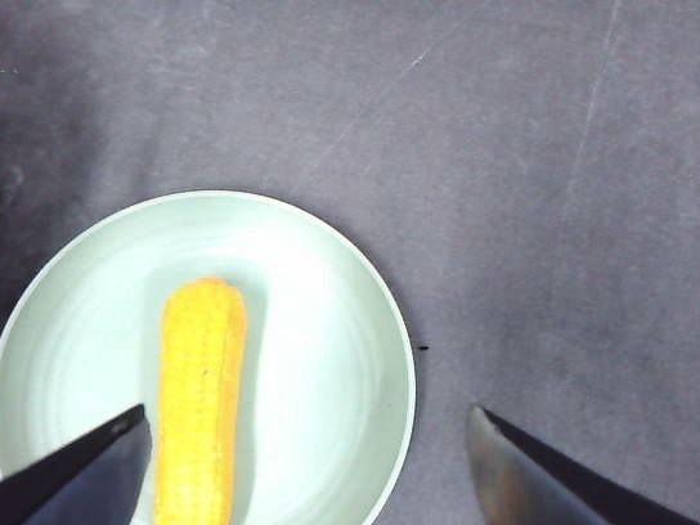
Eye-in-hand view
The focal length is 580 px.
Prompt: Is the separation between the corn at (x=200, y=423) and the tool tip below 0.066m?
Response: Nope.

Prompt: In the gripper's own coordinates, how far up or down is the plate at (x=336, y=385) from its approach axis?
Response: Shift 2.8in down.

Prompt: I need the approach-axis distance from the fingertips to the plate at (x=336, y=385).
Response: Approx. 5.8in.

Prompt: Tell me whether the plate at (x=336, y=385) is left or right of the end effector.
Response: For the plate at (x=336, y=385), it's right.

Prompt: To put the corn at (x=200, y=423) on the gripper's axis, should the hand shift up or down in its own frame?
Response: Move the gripper down.

